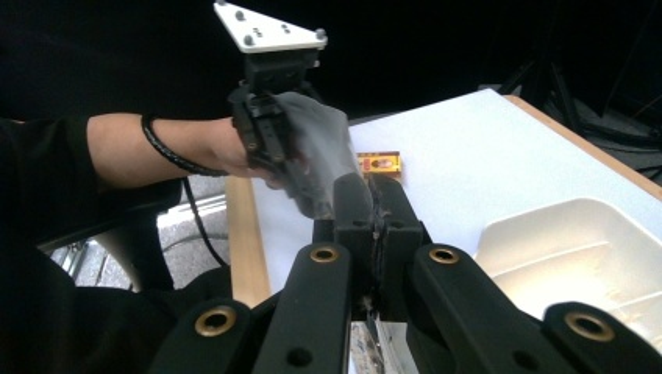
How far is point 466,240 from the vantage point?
423 mm

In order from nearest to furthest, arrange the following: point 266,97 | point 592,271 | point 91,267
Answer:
point 266,97 → point 592,271 → point 91,267

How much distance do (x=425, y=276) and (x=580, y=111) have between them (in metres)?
1.76

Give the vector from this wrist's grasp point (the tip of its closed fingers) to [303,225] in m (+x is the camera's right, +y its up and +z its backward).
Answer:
(-0.046, -0.048, -0.365)

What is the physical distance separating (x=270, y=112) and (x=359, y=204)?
193 mm

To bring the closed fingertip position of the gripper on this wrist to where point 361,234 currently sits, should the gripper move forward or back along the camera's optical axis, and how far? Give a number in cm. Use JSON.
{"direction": "back", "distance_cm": 3.5}

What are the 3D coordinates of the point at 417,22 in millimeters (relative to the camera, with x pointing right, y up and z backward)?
(319, 601, -1236)

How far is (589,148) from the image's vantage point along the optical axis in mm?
530

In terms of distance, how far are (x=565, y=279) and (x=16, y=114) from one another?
159.5 centimetres

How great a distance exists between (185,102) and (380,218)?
4.585ft

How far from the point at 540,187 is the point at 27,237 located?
2.162ft

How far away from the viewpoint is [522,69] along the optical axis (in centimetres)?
143.6

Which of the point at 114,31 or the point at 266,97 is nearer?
the point at 266,97

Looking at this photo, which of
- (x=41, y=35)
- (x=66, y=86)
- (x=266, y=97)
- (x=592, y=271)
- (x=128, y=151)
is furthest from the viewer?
(x=66, y=86)

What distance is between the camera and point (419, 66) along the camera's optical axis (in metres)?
1.35

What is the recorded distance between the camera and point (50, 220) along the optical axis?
41.5 centimetres

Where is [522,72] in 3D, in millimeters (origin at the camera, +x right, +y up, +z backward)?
(816, 486, -1435)

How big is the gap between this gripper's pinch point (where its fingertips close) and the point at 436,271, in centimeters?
4.9

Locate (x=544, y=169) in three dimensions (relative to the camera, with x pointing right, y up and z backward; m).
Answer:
(0.313, 0.025, -0.494)

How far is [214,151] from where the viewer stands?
0.36 m

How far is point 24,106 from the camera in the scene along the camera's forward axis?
1159mm

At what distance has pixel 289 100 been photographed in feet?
0.88

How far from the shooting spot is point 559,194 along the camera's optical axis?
0.46 metres

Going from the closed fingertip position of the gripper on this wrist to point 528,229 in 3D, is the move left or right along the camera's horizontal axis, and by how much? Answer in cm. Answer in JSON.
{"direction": "right", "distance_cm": 19.1}

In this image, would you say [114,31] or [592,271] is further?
[114,31]

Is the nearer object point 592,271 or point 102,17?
point 592,271

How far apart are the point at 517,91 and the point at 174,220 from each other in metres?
1.62
